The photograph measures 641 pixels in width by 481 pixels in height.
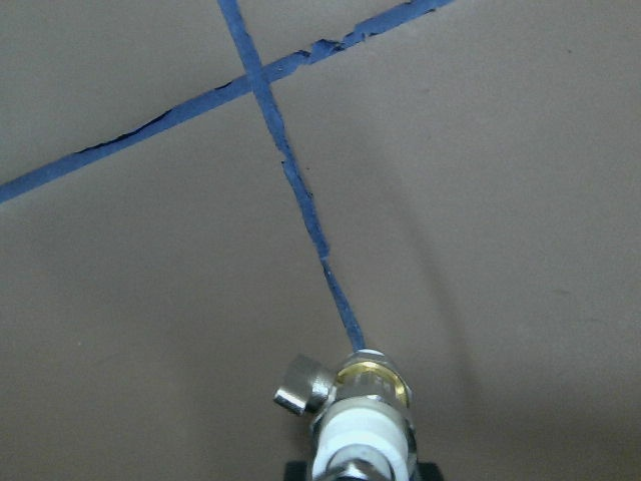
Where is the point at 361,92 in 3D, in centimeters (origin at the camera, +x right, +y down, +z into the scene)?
(2.1, -7.7, 24.5)

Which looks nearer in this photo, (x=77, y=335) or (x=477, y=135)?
(x=477, y=135)

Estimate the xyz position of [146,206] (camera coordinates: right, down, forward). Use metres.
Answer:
(-0.099, -0.018, 0.263)

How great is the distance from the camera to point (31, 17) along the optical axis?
0.268 metres

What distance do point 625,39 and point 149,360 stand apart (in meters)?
0.303

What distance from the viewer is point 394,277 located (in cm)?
24.6

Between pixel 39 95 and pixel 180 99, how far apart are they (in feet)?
0.285

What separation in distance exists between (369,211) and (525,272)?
0.086 metres

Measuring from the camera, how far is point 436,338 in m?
0.244

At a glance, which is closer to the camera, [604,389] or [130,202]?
[604,389]

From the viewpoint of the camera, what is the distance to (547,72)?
232 mm

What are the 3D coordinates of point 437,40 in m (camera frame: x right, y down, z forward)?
(0.060, -0.102, 0.239)

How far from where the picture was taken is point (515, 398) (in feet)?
0.787

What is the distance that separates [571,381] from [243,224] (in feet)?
0.623

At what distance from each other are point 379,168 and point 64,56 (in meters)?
0.192

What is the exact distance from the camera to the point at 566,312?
0.771 ft

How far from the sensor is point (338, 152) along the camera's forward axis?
0.248 m

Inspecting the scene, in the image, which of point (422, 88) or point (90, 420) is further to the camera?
point (90, 420)

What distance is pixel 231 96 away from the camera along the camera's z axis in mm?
254

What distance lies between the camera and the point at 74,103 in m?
0.266

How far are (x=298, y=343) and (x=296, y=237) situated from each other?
0.190 feet
